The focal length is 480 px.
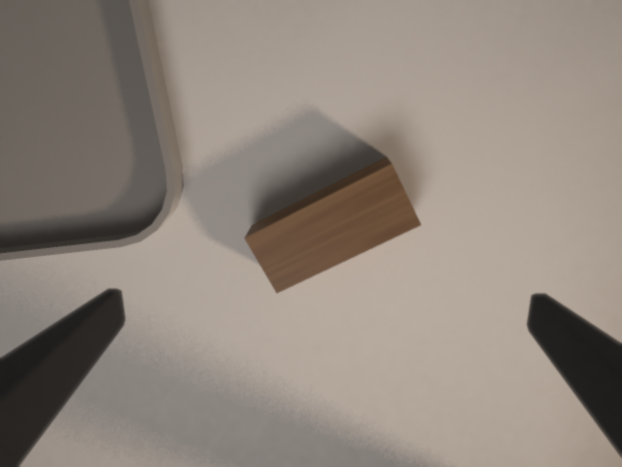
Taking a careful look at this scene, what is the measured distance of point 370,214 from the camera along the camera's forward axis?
195 millimetres

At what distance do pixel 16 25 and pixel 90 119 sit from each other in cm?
4.5

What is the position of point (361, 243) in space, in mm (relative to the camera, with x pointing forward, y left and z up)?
(199, -21, -4)

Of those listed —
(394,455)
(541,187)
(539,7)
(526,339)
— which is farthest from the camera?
(394,455)

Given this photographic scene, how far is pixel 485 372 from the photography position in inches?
9.31

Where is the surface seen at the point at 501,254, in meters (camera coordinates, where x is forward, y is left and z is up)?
(0.218, -0.086, -0.009)

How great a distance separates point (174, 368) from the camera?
0.243 m

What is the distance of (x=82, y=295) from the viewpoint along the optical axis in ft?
0.766

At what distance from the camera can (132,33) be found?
0.194 m

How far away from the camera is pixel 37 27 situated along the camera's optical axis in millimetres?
195

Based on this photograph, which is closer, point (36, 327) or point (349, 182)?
point (349, 182)

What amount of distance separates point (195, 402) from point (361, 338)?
0.302ft

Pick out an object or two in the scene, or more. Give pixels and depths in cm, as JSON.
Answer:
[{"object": "block", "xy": [332, 226], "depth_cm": 19.7}]

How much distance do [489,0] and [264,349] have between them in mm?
181

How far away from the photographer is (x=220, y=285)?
0.229 m

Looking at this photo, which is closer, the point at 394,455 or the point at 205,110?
the point at 205,110

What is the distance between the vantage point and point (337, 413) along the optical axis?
0.811 feet

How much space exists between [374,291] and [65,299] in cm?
14.9
